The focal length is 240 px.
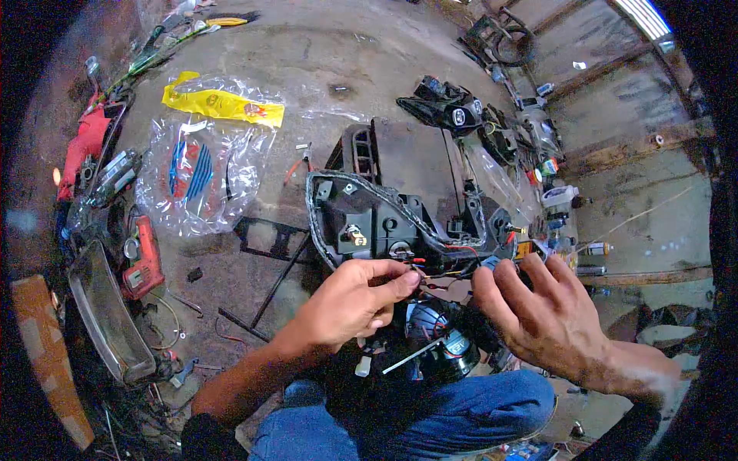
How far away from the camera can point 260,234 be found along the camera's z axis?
0.551 metres

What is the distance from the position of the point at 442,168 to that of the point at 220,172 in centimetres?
52.5

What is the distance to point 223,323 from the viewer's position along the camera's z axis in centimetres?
47.5

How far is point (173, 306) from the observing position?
1.380 ft

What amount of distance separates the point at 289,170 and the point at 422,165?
0.377 metres

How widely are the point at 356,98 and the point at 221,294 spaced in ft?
2.452

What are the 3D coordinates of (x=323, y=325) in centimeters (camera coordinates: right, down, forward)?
(-3.8, 7.8, 18.3)

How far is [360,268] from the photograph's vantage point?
0.235 m

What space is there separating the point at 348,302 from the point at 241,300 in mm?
447

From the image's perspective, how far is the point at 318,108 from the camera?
0.678 m

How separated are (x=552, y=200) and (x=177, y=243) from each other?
60.27 inches

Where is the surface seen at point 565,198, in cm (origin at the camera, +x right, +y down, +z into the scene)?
(101.2, -17.0, 89.7)

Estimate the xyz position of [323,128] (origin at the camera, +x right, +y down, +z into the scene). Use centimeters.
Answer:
(-14.0, -31.6, 66.6)

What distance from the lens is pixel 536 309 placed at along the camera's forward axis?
134 millimetres

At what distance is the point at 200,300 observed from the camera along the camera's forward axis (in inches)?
18.20

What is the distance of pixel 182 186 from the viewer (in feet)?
1.480

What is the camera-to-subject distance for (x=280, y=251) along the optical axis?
0.565 m

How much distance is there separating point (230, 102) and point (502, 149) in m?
1.034
